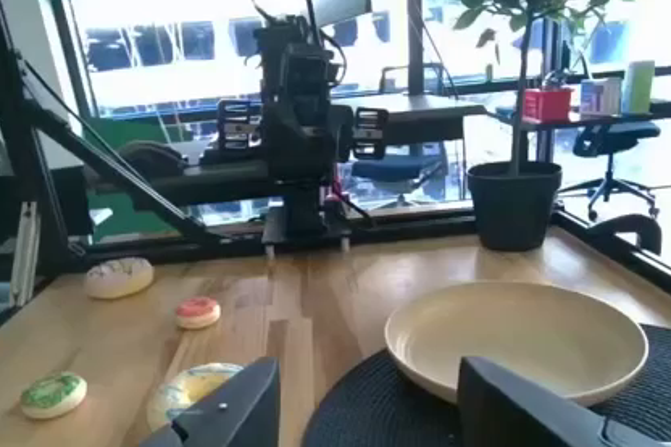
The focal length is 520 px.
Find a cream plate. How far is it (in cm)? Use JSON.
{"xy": [536, 326], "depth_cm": 46.2}
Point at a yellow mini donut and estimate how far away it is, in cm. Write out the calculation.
Position in the image: (116, 278)
Edge pixels: (84, 285), (152, 271)
Size in pixels = √((152 − 84)² + (285 − 271)²) = 69 px
Real size ≈ 8.5 cm
Distance from the camera = focal length × real size ÷ size in pixels = 520 × 8.5 ÷ 69 = 64.1 cm
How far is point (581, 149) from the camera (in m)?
3.130
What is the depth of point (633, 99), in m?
2.275
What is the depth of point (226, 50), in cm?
317.0
